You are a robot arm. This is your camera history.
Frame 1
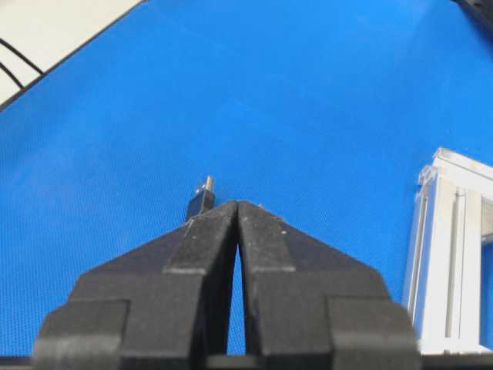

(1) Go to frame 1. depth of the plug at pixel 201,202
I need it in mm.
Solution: about 271 mm
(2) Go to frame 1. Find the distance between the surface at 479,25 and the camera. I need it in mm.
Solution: about 503 mm
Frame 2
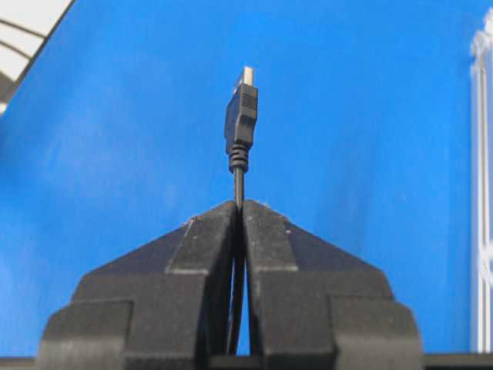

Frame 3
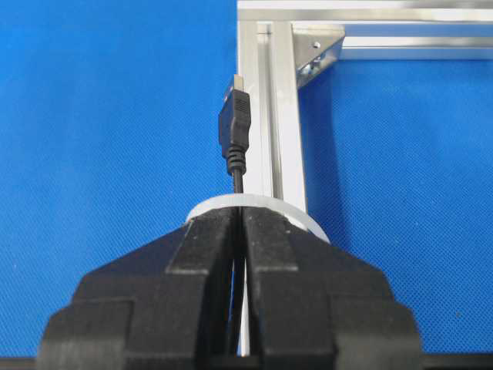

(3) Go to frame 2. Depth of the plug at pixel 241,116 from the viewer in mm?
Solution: about 166 mm
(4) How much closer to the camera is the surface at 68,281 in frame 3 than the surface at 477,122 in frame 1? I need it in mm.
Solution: 169 mm
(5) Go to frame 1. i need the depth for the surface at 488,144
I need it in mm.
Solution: about 379 mm
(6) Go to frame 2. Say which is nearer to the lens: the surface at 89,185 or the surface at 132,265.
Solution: the surface at 132,265
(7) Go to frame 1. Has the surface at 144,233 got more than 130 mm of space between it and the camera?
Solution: yes
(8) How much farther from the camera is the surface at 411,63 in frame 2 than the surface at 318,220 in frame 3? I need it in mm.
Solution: 55 mm
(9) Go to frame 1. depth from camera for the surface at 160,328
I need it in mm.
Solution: about 68 mm
